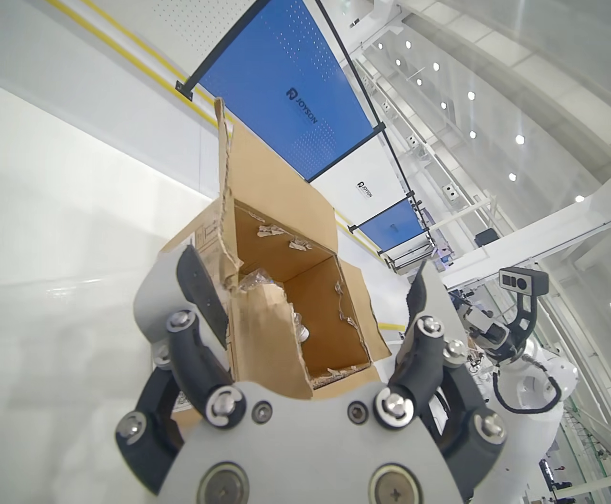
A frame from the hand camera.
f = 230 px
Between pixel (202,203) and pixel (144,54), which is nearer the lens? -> Pixel (202,203)
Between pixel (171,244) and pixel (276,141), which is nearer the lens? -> Pixel (171,244)
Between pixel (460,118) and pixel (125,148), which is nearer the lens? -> Pixel (125,148)
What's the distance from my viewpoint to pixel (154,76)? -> 1.46 meters
